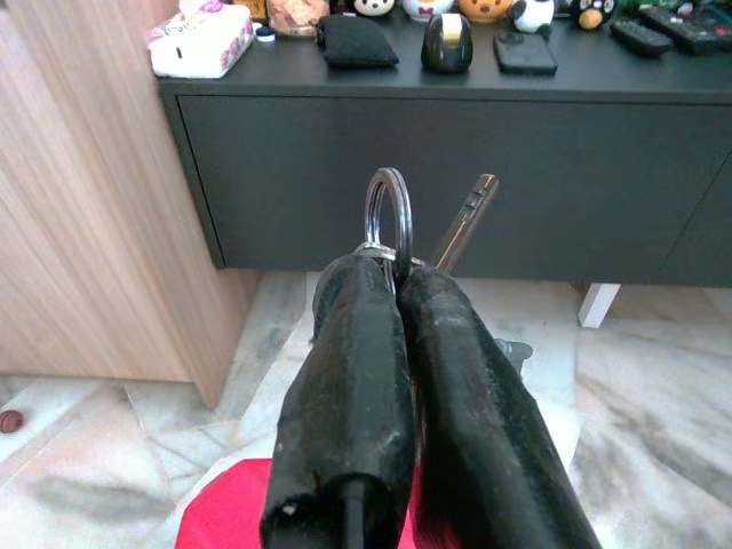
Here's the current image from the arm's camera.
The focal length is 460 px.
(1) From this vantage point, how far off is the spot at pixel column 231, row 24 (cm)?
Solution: Approx. 67.2 cm.
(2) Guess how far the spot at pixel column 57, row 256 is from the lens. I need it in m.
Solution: Approx. 0.652 m.
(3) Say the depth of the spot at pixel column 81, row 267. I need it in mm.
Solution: Approx. 662 mm.
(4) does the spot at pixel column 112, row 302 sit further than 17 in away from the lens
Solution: Yes.
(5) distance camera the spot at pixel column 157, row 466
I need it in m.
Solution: Approx. 0.841 m.
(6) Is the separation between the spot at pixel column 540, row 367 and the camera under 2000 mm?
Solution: Yes.
